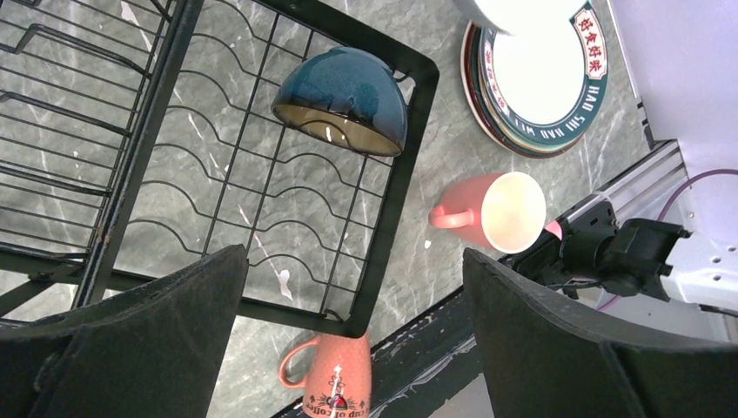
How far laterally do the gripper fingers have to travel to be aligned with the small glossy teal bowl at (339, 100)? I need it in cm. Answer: Maybe 1.7 cm left.
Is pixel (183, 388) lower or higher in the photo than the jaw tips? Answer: In the photo, pixel (183, 388) appears lower than the jaw tips.
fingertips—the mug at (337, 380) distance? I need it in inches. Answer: Around 10.3 in, I'd say.
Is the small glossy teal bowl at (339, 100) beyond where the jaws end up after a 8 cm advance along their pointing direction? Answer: yes
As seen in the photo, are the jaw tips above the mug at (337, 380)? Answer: Yes.
